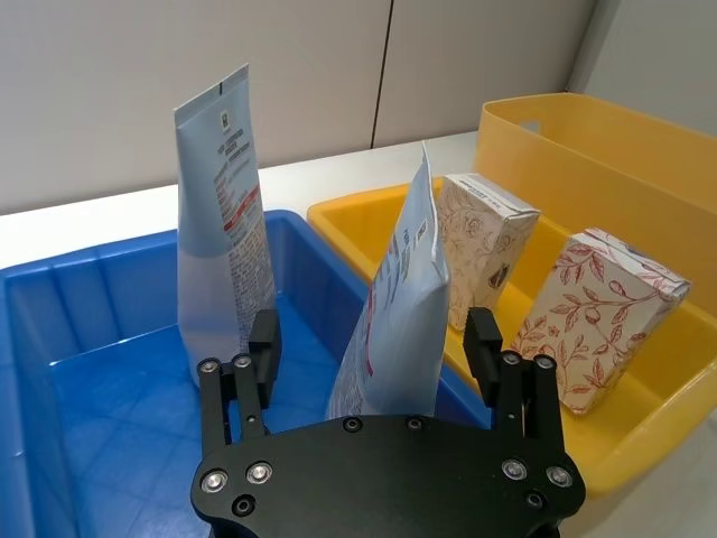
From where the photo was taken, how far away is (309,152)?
0.56m

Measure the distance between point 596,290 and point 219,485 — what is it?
232 millimetres

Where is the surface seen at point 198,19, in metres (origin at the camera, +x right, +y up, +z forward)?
(-0.140, 0.221, 0.386)

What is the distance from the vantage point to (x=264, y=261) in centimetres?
23.4

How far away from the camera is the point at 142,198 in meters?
0.43

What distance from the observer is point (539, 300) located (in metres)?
0.29

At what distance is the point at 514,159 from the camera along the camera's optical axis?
39.6cm

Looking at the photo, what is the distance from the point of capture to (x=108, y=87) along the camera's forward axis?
372 millimetres

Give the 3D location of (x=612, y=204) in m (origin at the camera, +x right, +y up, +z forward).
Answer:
(0.195, 0.050, 0.335)

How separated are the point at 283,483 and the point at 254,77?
17.40 inches

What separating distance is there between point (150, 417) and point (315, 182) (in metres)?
0.33

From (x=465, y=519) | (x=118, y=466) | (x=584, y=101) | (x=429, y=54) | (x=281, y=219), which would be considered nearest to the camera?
(x=465, y=519)

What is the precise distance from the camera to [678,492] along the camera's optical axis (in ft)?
0.84

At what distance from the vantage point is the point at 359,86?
550 mm

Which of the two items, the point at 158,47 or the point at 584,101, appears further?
the point at 584,101

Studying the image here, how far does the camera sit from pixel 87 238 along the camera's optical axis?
1.212 ft

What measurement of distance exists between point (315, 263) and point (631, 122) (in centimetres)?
40.6

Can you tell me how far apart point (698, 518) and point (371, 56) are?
519 millimetres

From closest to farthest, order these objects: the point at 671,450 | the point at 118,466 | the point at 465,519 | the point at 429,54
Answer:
the point at 465,519
the point at 671,450
the point at 118,466
the point at 429,54

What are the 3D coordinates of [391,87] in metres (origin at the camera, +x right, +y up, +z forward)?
(0.045, 0.241, 0.584)

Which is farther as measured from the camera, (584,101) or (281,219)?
(584,101)

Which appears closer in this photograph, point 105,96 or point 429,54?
point 105,96

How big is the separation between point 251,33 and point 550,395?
424 millimetres
